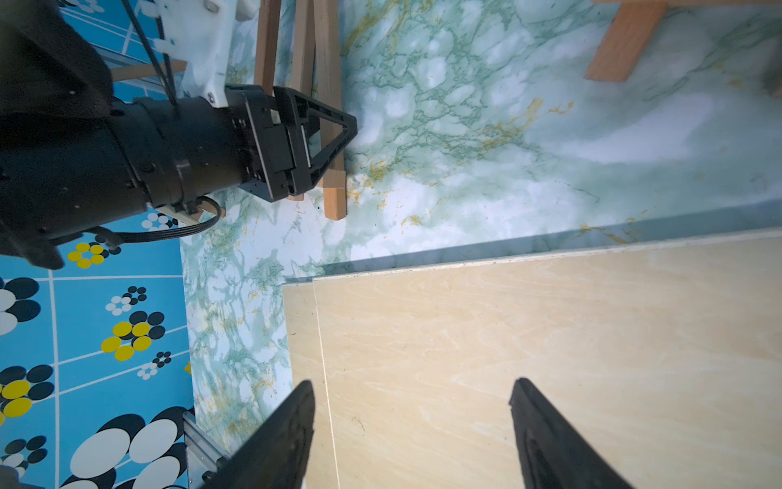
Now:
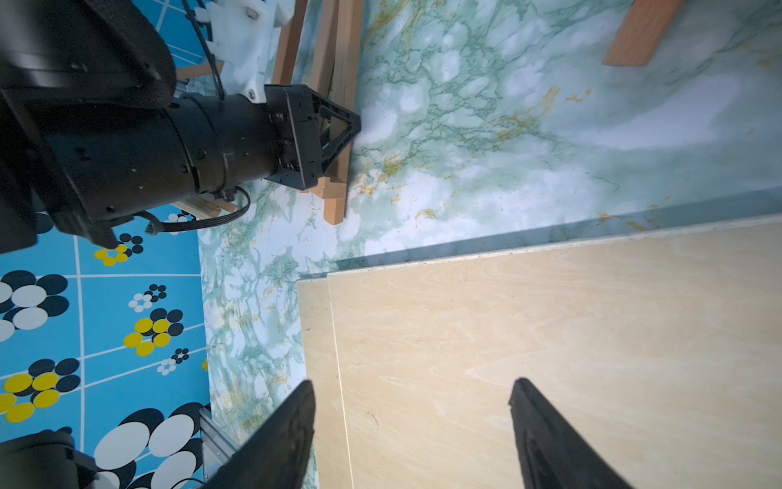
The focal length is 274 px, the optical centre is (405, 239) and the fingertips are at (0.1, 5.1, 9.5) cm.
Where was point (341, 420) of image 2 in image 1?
[327, 425]
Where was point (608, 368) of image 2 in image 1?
[588, 376]
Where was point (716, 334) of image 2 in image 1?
[687, 345]
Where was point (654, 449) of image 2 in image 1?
[629, 454]
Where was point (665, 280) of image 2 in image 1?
[641, 292]
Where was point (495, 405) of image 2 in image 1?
[479, 411]
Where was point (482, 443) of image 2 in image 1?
[466, 449]
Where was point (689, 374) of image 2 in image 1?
[663, 384]
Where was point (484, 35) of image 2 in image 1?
[469, 43]
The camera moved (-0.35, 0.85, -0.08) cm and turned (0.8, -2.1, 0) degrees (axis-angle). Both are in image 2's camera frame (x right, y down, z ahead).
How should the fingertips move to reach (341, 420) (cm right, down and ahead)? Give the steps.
Same point in image 1: (327, 425)
Lens distortion: small
Without the rotation = (327, 425) rotated by (-0.8, 2.1, 0) degrees = (337, 429)
Disparity in y = 429 - 420 = 9 px, too small to triangulate
Depth by eye: about 30.0 cm
Right of the camera: about -7.2 cm
Down from the camera: about 18.6 cm
From the fingertips = (right, down, depth) - fingertips = (-7.2, 18.6, 30.0) - (0.1, 5.1, 9.5) = (-7.3, 13.5, 20.5) cm
Between the fingers? no
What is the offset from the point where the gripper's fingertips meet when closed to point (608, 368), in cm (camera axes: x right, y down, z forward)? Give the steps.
Same point in image 1: (588, 376)
Lens distortion: small
Without the rotation = (588, 376) rotated by (-0.8, 2.1, 0) degrees = (604, 384)
Disparity in y = 384 - 368 = 16 px
Pixels from centre = 384 - 239 = 145 px
Depth = (focal length * move down - pixels from centre * move ahead) / disparity = (274 * 0.85 - 145 * (-0.08)) / 16 = (232.9 - (-11.6)) / 16 = 244.5 / 16 = 15.3 cm
Right of the camera: about 11.3 cm
Down from the camera: about 6.7 cm
From the fingertips = (right, down, depth) - fingertips = (11.3, 6.7, 15.3) - (0.1, 5.1, 9.5) = (11.2, 1.6, 5.8) cm
Between the fingers? no
